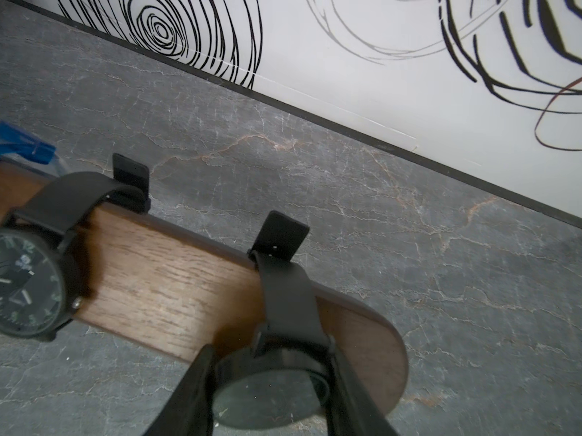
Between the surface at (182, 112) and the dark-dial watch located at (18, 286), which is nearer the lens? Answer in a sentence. Of the surface at (182, 112) and the dark-dial watch located at (18, 286), the one nearer the lens is the dark-dial watch located at (18, 286).
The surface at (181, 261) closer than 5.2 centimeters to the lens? No.
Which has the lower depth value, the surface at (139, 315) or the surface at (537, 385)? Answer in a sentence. When the surface at (139, 315) and the surface at (537, 385) are compared by distance to the camera, the closer is the surface at (139, 315).
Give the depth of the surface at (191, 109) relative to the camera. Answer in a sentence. From the lens, the surface at (191, 109) is about 31.5 centimeters away.
